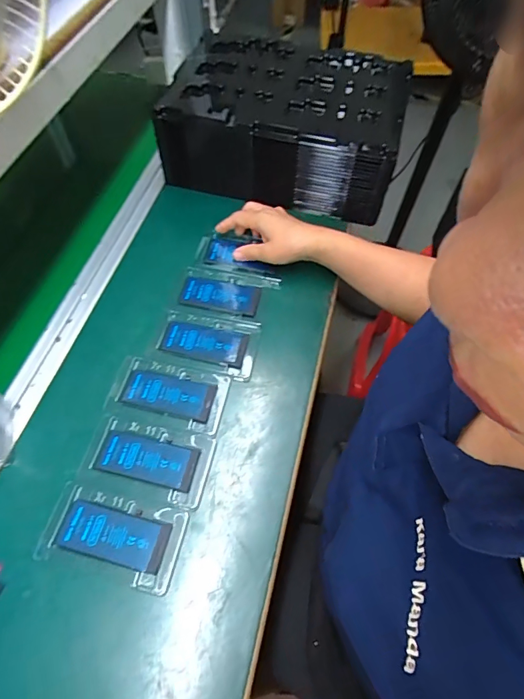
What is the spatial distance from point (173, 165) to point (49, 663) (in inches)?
23.72

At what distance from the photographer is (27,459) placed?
43.4 centimetres

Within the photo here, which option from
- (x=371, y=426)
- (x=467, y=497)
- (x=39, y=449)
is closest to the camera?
(x=467, y=497)

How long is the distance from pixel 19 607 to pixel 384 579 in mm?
331

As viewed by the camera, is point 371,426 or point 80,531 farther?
point 80,531

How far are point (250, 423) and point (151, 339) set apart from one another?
0.161m

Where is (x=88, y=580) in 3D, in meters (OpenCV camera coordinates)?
(-0.160, 0.212, 0.380)

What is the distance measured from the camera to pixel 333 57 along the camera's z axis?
626mm

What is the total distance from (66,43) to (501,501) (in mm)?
574

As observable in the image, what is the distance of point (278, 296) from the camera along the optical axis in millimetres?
546

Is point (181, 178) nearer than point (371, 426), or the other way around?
point (371, 426)

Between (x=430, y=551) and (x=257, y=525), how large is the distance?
21.7 centimetres

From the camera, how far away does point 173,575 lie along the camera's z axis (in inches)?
15.09

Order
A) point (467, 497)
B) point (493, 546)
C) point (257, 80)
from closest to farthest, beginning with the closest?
1. point (493, 546)
2. point (467, 497)
3. point (257, 80)

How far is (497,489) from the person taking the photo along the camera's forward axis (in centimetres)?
18.4

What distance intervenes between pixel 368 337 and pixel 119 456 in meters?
0.957

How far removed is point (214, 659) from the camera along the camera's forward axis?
1.163 ft

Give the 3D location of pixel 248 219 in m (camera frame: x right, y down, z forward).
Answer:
(-0.018, -0.171, 0.547)

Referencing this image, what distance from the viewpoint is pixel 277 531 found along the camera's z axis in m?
0.409

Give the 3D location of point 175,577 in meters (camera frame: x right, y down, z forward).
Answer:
(-0.080, 0.210, 0.383)

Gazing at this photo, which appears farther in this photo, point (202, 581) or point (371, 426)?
point (202, 581)

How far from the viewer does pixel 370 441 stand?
32.7 cm

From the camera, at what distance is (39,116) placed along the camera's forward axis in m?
0.448
